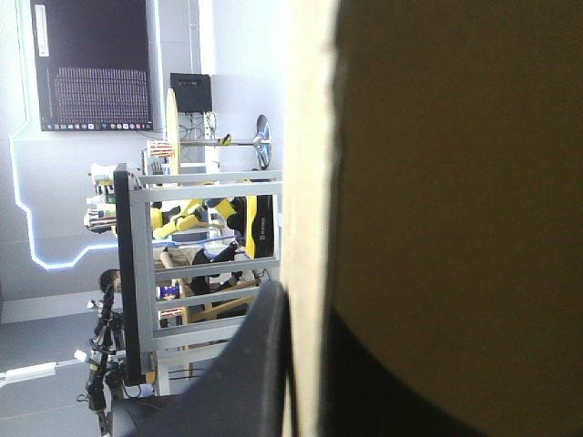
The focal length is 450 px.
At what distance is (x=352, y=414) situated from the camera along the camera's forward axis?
0.205 feet

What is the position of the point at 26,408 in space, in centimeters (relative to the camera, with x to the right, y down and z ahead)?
(-216.5, 176.3, 376.9)

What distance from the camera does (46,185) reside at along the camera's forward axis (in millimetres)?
5412

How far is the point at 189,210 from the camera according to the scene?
3482 millimetres

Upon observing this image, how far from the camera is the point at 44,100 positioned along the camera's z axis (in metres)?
5.269

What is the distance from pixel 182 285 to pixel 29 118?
9.868ft

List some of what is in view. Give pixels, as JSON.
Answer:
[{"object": "board", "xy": [437, 182]}]

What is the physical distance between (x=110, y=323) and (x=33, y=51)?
14.305ft

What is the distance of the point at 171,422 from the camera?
0.061m

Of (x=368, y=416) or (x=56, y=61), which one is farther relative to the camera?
(x=56, y=61)

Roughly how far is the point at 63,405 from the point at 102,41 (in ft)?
12.819

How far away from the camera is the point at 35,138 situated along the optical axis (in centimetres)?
531.2

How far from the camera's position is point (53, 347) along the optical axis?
15.724 feet

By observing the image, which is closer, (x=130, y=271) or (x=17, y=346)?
(x=130, y=271)

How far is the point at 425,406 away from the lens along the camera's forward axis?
2.56 inches

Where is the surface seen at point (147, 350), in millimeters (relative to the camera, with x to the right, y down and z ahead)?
(-525, 573, 1687)

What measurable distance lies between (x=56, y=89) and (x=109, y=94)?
0.568 meters

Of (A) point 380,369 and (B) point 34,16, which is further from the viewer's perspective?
(B) point 34,16
